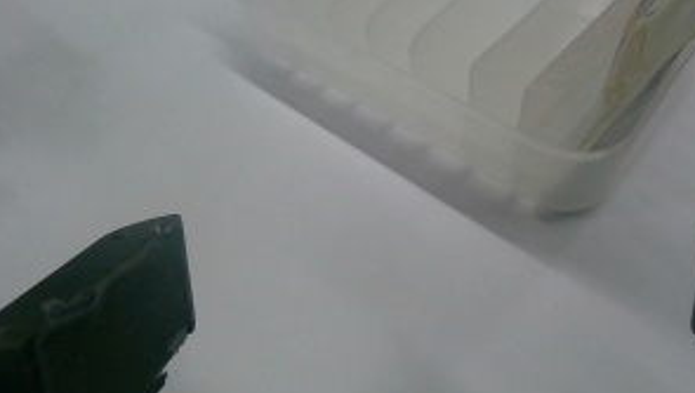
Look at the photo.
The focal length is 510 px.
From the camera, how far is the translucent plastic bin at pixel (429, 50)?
Somewhere near 0.206 m.
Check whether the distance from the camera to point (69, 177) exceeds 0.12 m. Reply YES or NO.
YES
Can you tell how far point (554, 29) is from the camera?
It's about 0.212 m away.
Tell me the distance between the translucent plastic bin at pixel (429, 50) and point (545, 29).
Approximately 0.049 m.
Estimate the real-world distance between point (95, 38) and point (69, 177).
Just about 0.120 m.
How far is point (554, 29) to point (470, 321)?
I'd say 0.128 m.
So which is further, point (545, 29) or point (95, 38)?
My answer is point (95, 38).
